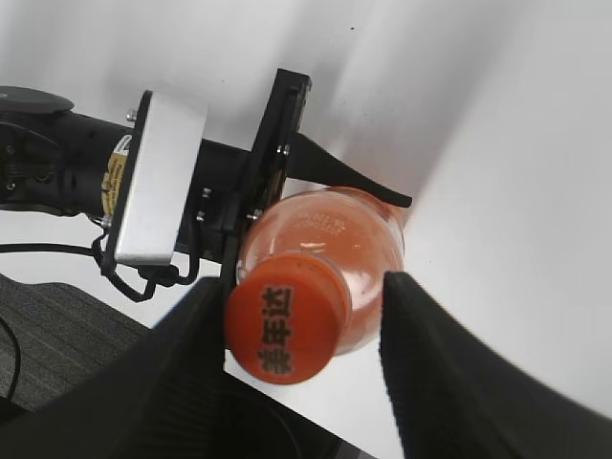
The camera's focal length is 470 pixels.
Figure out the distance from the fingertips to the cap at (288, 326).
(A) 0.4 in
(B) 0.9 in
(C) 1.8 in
A

